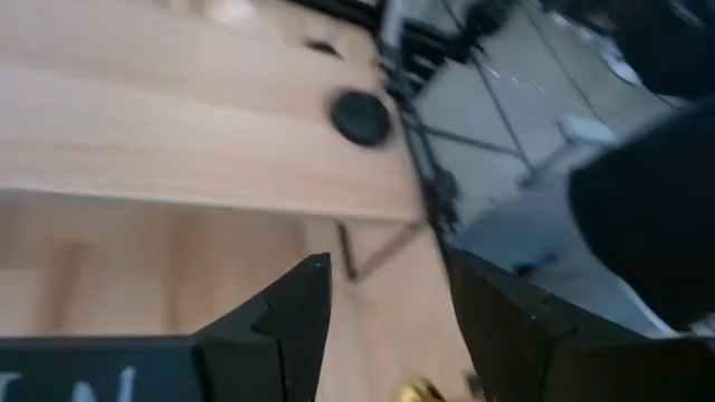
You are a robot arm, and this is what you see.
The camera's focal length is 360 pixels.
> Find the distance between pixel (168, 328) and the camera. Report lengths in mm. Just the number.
311
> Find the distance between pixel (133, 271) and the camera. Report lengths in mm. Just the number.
321
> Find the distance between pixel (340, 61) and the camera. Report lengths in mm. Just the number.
385
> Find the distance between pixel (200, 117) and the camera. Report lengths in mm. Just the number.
261
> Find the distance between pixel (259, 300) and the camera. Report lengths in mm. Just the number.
71
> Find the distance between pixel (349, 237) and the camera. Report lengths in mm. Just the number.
453
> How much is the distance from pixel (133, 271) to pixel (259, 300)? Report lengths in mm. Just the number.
313
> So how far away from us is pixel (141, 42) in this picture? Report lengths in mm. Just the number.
273
